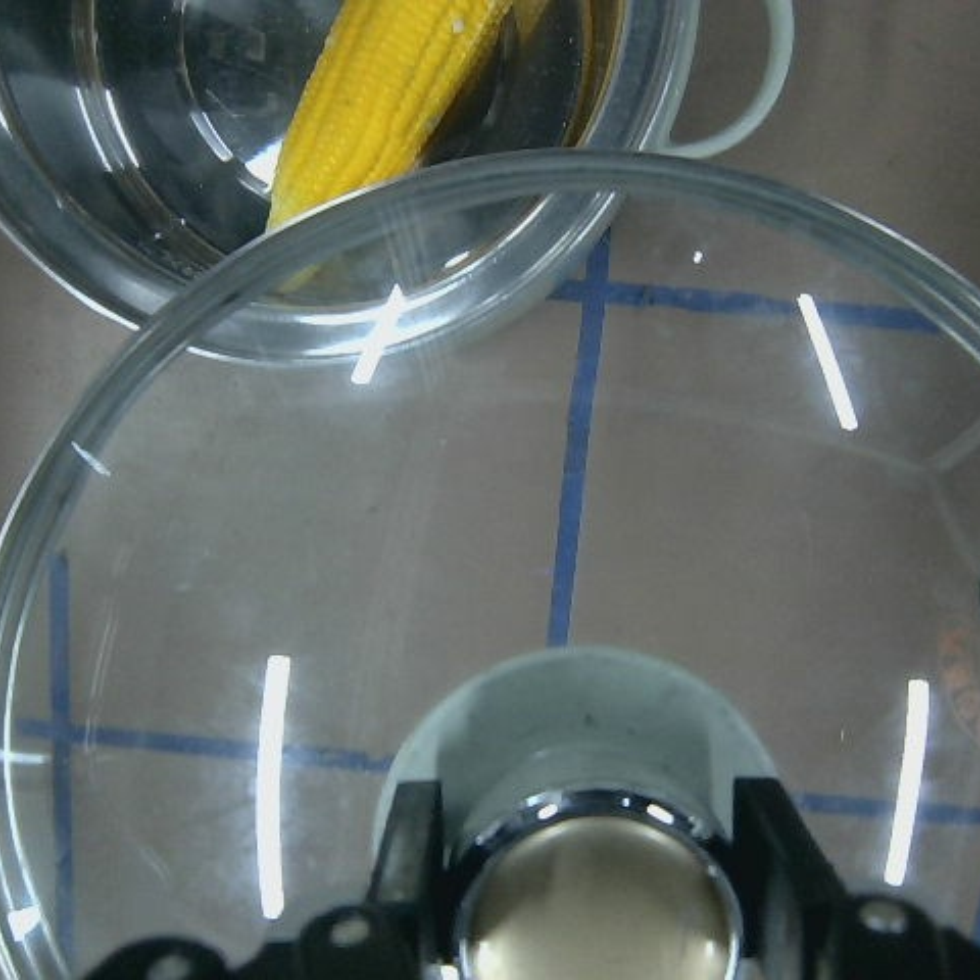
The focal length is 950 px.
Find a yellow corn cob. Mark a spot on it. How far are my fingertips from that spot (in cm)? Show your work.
Where the fingertips would meet: at (586, 832), depth ≈ 16.0 cm
Yellow corn cob: at (397, 60), depth ≈ 32.0 cm
Forward = object depth - fingertip depth = 32.0 - 16.0 = 16.0 cm
Right of the fingertips ≈ -5.2 cm
Down from the fingertips ≈ -20.3 cm
Total distance = sqrt(forward^2 + right^2 + down^2) = sqrt(16.0^2 + (-5.2)^2 + (-20.3)^2) = 26.4 cm
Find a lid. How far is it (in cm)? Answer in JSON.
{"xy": [768, 460], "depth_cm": 44.3}
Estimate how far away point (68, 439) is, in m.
0.192
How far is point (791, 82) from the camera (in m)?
0.410
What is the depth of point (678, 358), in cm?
43.4
